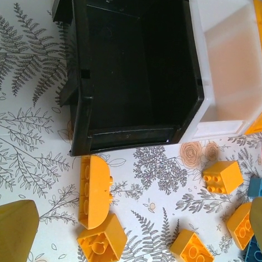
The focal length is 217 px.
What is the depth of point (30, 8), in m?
0.215
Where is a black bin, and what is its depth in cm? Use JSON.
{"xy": [127, 68], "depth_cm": 26.0}
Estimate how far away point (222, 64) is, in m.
0.321
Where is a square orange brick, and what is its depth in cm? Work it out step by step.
Position in the image: (102, 240)
Opposite edges: (84, 253), (124, 231)
Size in the image = √((124 - 84)² + (253 - 231)²) = 46 px
Actual size ≈ 4.1 cm
Depth = focal length · actual size / size in the image = 217 · 4.1 / 46 = 19.3 cm
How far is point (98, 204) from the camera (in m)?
0.190
